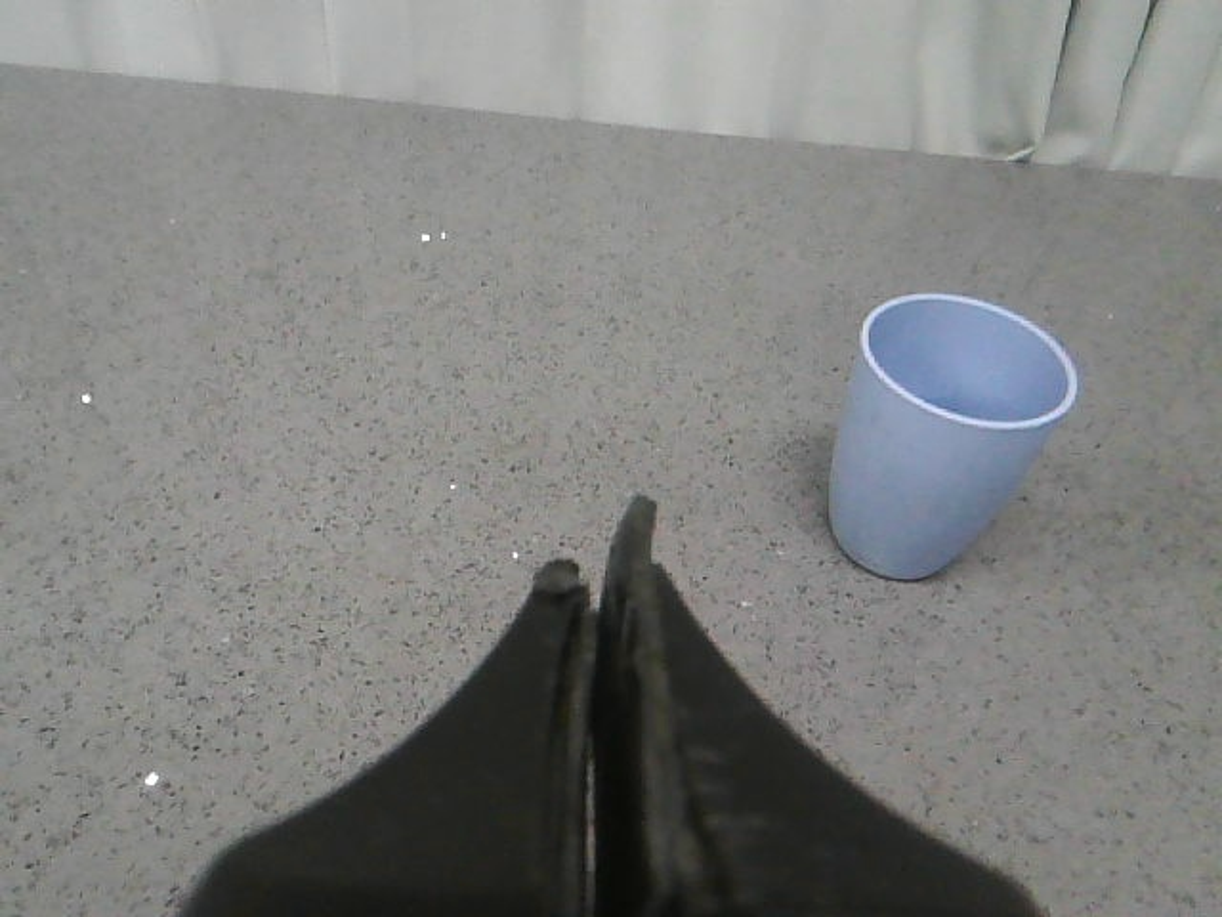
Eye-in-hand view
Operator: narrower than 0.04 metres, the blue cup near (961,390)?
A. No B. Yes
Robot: A
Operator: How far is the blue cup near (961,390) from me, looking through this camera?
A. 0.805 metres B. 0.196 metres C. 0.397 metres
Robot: C
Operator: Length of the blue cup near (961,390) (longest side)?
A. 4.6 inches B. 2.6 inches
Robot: A
